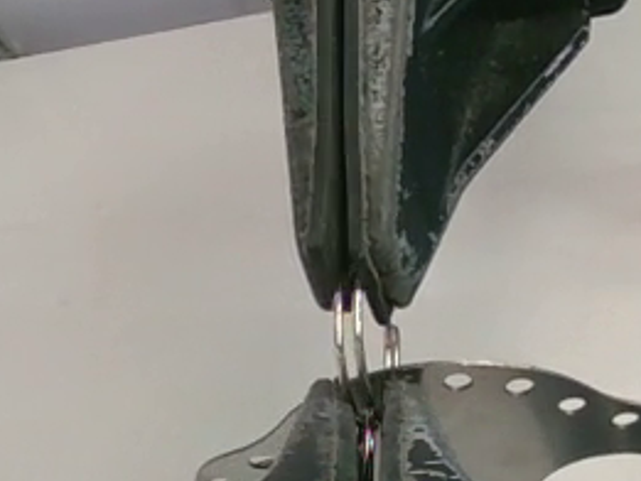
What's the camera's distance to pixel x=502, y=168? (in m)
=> Around 0.698 m.
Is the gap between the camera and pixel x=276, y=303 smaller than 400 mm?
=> Nope.
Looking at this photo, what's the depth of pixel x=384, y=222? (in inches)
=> Around 5.3 in.
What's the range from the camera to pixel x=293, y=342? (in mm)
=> Around 670 mm.
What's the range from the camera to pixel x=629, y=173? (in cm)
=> Around 65.6 cm.
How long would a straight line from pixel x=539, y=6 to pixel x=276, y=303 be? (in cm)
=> Around 52.4 cm.
